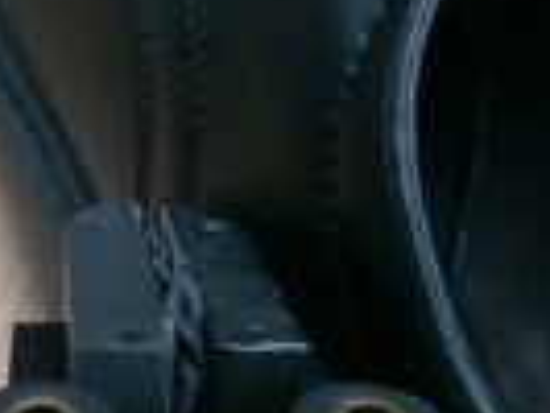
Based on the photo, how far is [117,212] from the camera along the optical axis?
110mm

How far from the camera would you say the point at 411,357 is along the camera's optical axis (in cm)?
9.3

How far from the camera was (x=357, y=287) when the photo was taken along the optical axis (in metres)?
0.10

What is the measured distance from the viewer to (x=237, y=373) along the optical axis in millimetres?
83

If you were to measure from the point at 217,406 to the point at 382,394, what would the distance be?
1.5cm

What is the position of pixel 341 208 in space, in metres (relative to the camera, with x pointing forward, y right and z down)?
(0.098, 0.006, 0.000)

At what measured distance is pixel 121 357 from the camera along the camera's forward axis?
0.08m

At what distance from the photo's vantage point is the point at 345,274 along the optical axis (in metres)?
0.10

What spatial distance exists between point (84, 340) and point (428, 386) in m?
0.03

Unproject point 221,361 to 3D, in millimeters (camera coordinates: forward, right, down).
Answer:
(83, -5, 14)

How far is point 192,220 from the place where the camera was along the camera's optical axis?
0.364ft

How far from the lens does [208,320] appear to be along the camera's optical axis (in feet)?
0.29

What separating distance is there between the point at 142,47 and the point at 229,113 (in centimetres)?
2.0

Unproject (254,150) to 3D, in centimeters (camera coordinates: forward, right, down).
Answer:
(10.7, -0.3, -0.6)

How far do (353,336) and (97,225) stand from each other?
3.2 cm

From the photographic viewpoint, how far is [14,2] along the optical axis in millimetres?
157
